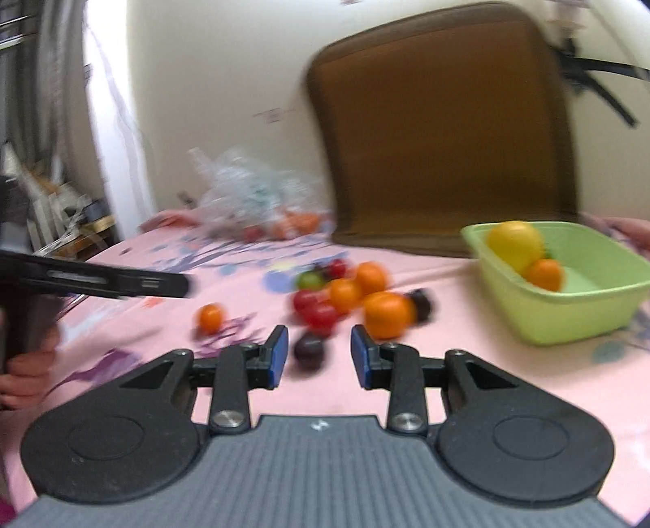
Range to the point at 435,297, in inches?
Roughly 10.8 in.
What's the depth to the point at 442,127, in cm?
I'd estimate 35.6 cm.
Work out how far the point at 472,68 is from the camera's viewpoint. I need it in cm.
Its depth is about 29.5 cm.
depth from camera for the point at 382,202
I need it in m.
0.457 m from the camera.
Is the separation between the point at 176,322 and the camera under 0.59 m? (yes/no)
Yes
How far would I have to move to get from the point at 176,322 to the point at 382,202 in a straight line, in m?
I get 0.337 m.
